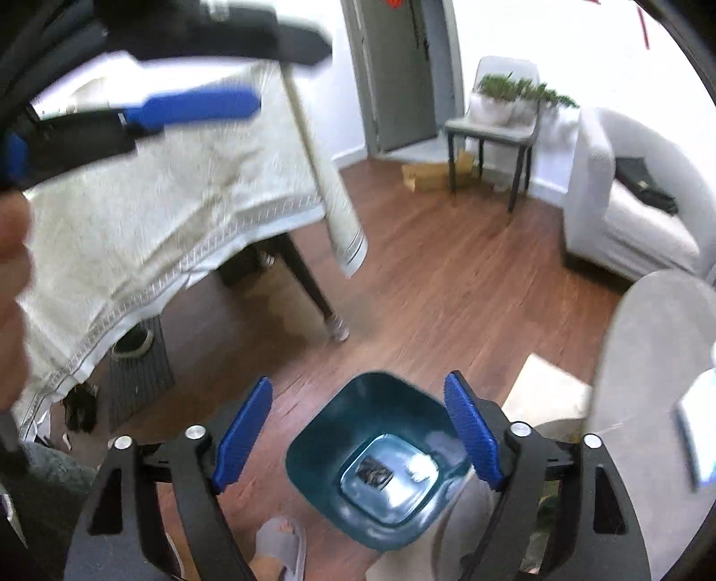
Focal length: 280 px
which of the crumpled white paper ball at 418,467 and the spot at 257,299 does the camera see from farther away
Answer in a sentence.
Answer: It's the spot at 257,299.
What's the camera's distance to the dark tissue pack at 373,473? Tell me briefly.
Answer: Looks like 51.6 centimetres.
I'd like the distance from the camera to the spot at 163,205. Answer in a sentence.
Answer: I'd estimate 29.1 centimetres.
What's the range from the camera to the spot at 407,255? Tell me briefly.
Answer: Roughly 104.9 centimetres from the viewpoint.
which one is more distant the spot at 547,172 or the spot at 281,346
Answer in a sentence.
Answer: The spot at 547,172 lies farther out.
Depth to the spot at 266,102, please. Answer in a sentence.
Answer: I'd estimate 30.7 centimetres.
How far from the camera would you say the spot at 419,200 is? Tell me briefly.
Answer: About 137.0 centimetres from the camera.
What is the direct line distance between the spot at 257,299 and the dark tissue pack at 373,473? Tell me briefly.
Answer: Around 75.4 centimetres.
